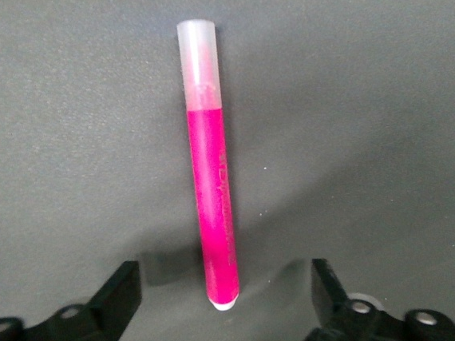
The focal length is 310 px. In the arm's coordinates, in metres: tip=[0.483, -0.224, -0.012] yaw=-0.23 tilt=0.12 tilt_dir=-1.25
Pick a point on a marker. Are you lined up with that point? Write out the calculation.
Marker: pixel (197, 33)
Where the gripper would land: (227, 281)
Offset right in the image ≈ -0.008 m
Offset up in the image ≈ 0.121 m
Image right, in the arm's axes = (cos(yaw), sin(yaw)) = (cos(-0.23), sin(-0.23)) = (0.974, -0.228)
Image up, in the arm's axes = (-sin(yaw), cos(yaw)) = (0.228, 0.974)
Move = offset right × image right + offset up × image up = -0.008 × (0.974, -0.228) + 0.121 × (0.228, 0.974) = (0.020, 0.120) m
New position = tip + move = (0.483, -0.224) + (0.020, 0.120) = (0.503, -0.104) m
Distance to move = √(0.020² + 0.120²) = 0.122 m
Lined up (within 0.02 m)? 0.122 ≥ 0.02, so no
